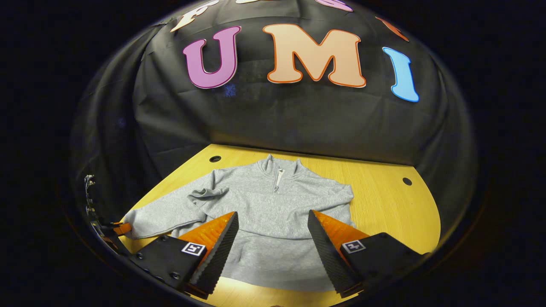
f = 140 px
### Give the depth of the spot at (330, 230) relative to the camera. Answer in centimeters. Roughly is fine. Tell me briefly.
In this image, the depth of the spot at (330, 230) is roughly 10 centimeters.

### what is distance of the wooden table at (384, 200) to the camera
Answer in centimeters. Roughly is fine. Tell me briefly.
The distance from the camera to the wooden table at (384, 200) is 32 centimeters.

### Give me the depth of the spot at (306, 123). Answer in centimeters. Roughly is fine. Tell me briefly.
From the viewpoint of this photo, the spot at (306, 123) is 51 centimeters away.

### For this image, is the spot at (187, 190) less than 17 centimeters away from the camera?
No

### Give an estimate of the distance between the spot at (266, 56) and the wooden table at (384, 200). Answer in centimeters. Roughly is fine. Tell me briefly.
distance from the spot at (266, 56) to the wooden table at (384, 200) is roughly 70 centimeters

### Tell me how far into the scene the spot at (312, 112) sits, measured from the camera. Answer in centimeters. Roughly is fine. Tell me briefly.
The spot at (312, 112) sits 48 centimeters from the camera.

